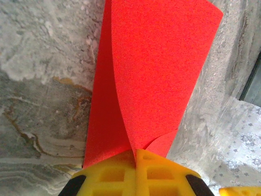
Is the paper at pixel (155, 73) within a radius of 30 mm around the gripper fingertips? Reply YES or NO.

NO

